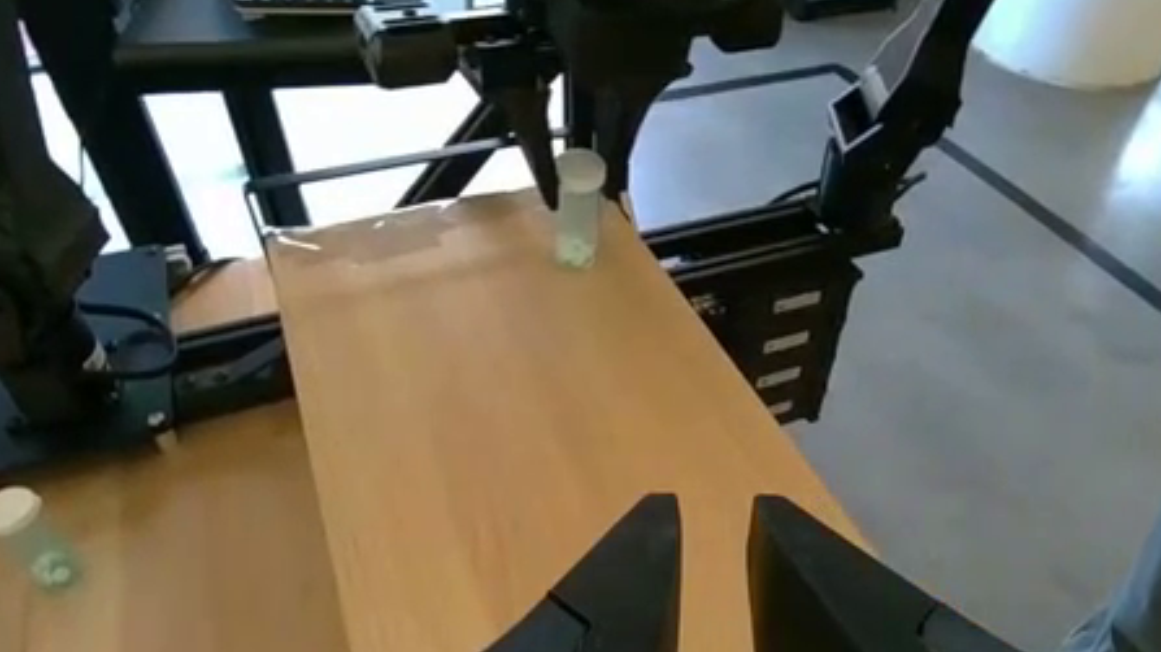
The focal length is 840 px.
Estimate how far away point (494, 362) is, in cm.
40.5
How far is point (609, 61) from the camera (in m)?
0.352
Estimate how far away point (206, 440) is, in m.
0.555
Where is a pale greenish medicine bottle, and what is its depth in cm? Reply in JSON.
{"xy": [577, 209], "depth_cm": 42.6}
